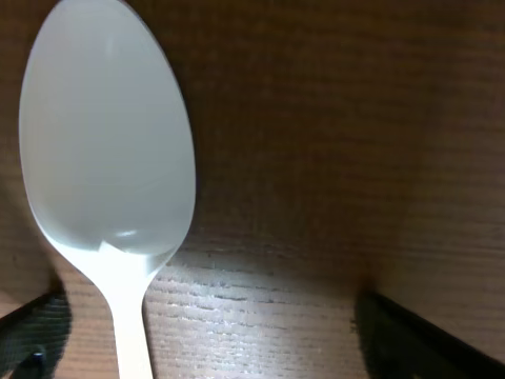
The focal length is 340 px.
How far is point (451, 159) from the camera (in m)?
0.08
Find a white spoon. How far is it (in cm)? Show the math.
Position in the image: (106, 138)
Opposite edges: (27, 194), (195, 184)
Span in the image = sqrt((195 - 27)^2 + (194 - 184)^2) = 168 px
Physical span: about 4.0 cm
Distance = focal length * physical span / span in the image = 340 * 4.0 / 168 = 8.1 cm
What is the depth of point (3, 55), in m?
0.07
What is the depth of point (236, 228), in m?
0.09
